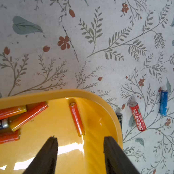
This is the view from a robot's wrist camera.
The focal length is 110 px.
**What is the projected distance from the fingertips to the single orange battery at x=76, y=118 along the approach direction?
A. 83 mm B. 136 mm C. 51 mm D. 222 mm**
C

